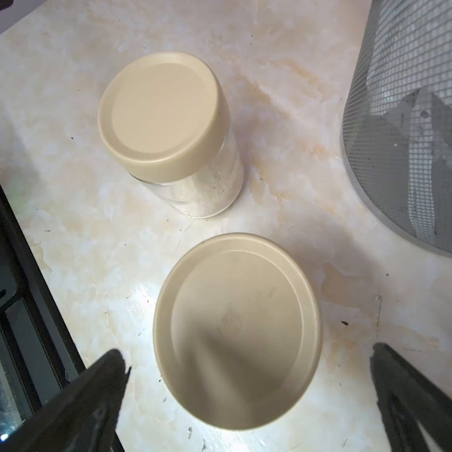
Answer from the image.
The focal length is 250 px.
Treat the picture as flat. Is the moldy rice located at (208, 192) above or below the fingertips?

above

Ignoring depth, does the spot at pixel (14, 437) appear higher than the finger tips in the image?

no

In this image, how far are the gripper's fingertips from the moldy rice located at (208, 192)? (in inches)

about 5.1 inches

